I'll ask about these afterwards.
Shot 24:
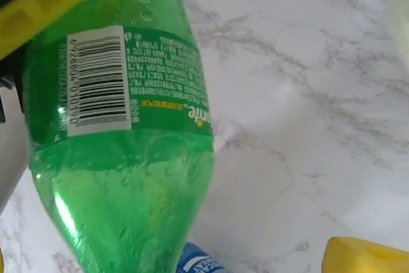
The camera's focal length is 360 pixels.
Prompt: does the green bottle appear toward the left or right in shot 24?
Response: left

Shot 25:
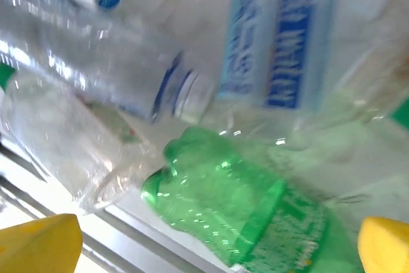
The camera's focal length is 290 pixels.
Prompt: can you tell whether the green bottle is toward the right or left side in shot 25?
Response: right

